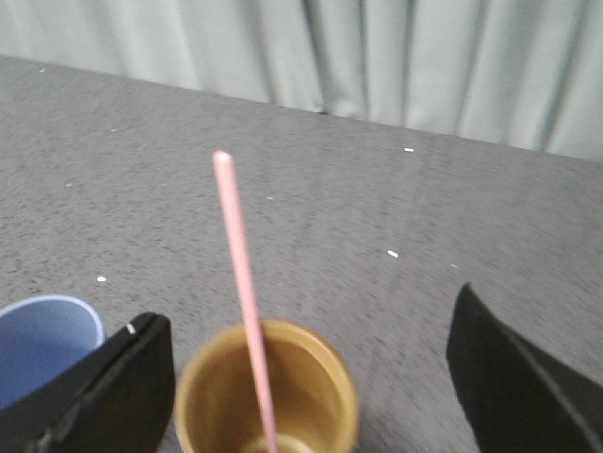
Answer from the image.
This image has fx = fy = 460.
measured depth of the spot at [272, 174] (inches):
21.8
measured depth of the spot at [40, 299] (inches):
11.2
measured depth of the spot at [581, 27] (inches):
20.0
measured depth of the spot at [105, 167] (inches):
22.2
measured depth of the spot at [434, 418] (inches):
13.3
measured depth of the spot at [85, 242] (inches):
18.5
